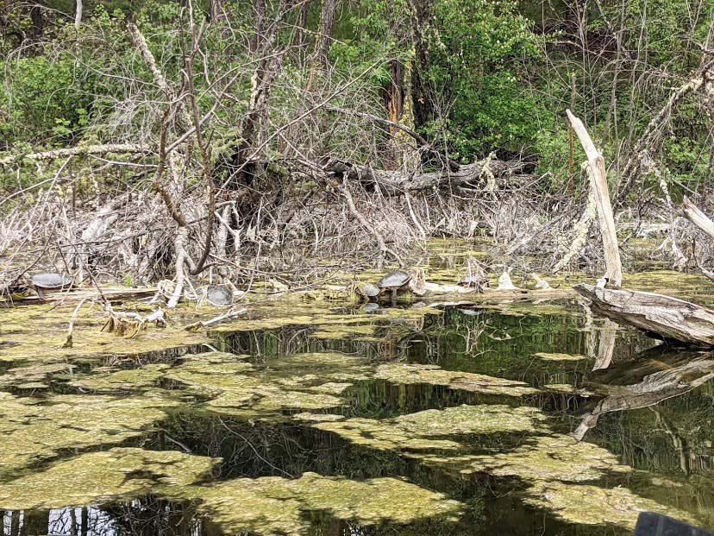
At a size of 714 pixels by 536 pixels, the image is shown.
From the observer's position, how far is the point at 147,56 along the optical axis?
662 centimetres

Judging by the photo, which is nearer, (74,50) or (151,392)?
(151,392)

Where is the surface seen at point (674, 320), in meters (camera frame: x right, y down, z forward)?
(1.79, 0.30, 4.54)

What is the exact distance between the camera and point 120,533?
7.30 ft

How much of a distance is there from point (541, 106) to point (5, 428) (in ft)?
43.6

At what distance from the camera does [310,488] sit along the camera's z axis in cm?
258

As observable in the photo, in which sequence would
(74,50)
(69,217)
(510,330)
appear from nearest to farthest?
(510,330)
(69,217)
(74,50)

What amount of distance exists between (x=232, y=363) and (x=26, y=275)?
2988mm

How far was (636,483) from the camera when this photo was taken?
2.62 meters

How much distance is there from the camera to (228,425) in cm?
319

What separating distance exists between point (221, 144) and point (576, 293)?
11.1 feet

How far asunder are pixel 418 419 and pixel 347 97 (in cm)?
547

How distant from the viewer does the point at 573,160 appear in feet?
33.7

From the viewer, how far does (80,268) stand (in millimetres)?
5742

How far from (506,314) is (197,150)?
9.74ft

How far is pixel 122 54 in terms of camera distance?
11.9m

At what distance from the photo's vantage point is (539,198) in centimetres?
1235

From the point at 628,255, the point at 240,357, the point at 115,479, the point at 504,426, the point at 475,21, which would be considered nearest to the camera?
the point at 115,479

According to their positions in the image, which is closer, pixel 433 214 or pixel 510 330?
pixel 510 330

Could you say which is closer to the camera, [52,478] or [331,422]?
[52,478]

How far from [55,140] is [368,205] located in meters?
5.19

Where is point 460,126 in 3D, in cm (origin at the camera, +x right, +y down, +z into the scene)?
(200, -273, 1559)

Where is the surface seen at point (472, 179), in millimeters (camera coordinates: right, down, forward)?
(1751, -1328, 12195)
